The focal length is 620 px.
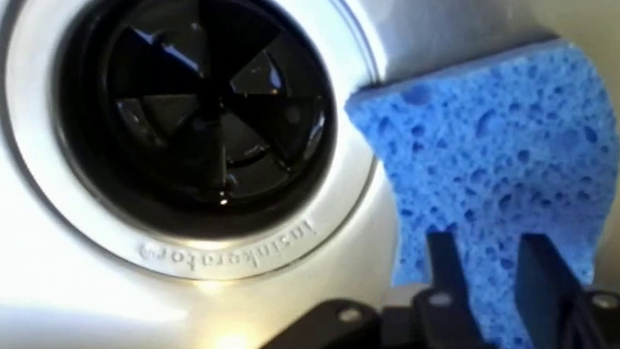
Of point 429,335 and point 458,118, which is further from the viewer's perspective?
point 458,118

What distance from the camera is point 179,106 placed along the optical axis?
0.761ft

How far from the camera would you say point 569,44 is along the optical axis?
16.4 cm

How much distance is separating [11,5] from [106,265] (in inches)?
3.42

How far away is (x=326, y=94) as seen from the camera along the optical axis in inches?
8.31

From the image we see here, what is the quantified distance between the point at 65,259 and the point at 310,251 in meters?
0.084

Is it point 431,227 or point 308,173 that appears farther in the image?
point 308,173

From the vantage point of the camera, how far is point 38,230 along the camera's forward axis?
218 millimetres

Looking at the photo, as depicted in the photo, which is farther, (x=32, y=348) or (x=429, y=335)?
(x=32, y=348)

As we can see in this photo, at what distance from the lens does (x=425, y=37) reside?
18.5cm

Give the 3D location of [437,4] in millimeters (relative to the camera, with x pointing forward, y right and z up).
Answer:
(181, 37, 49)

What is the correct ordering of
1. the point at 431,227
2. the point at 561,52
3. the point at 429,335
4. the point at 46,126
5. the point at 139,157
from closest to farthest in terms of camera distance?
the point at 429,335 → the point at 561,52 → the point at 431,227 → the point at 46,126 → the point at 139,157

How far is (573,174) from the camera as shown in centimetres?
17.4

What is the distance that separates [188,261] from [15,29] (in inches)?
3.47

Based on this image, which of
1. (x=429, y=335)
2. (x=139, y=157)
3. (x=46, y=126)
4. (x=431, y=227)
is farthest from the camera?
(x=139, y=157)

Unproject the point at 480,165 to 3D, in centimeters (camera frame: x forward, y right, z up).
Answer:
(17.4, 4.9, 0.3)

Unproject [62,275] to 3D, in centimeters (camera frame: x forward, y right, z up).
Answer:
(22.3, -8.5, -3.5)

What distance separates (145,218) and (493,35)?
13.1 centimetres

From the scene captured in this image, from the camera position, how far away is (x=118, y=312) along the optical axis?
22.8 centimetres

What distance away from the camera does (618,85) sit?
0.184 meters

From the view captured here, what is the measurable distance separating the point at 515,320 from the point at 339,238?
0.211 feet

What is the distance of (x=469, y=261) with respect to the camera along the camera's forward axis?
7.26 inches

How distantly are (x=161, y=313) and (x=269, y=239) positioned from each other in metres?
0.050
